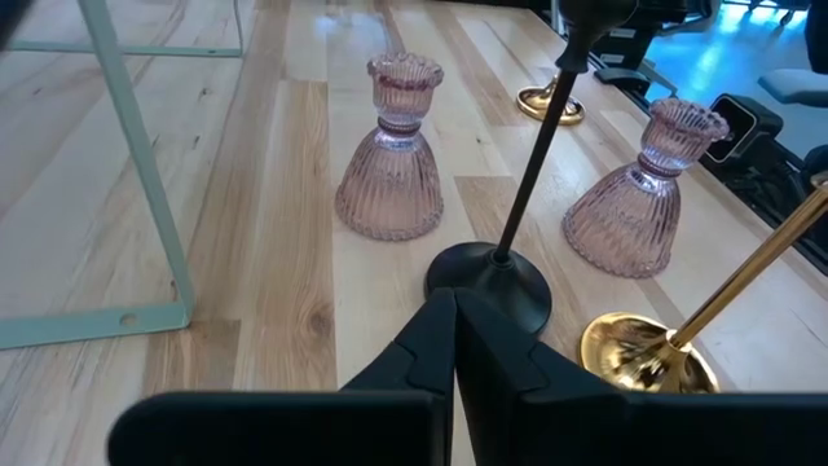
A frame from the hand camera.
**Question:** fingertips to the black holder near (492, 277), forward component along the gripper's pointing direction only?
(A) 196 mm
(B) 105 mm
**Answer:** B

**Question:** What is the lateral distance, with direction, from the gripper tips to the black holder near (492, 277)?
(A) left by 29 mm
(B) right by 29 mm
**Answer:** B

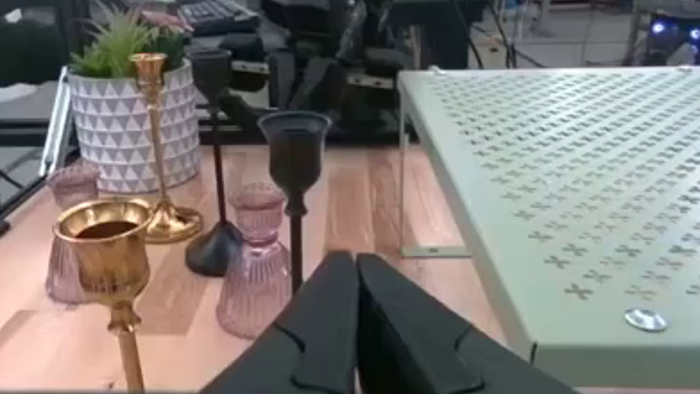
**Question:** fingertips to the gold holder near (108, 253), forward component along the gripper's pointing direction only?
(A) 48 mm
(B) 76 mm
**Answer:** B

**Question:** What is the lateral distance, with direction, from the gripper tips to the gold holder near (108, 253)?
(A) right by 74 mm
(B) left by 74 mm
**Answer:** B

